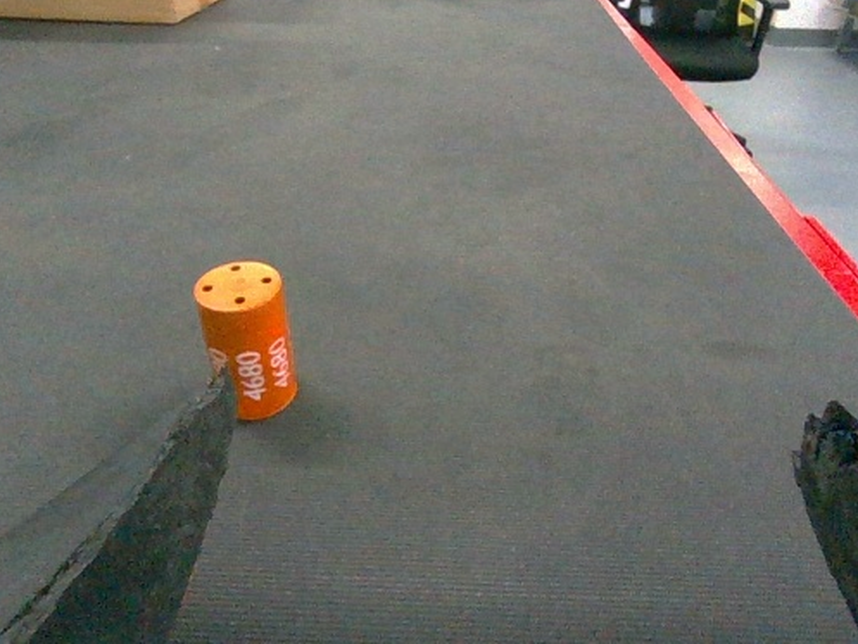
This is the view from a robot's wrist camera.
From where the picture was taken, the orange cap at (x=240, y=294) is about 14.2 inches away.
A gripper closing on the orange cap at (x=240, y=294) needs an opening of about 1.7 inches.
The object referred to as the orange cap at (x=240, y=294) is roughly 3.5 inches long.
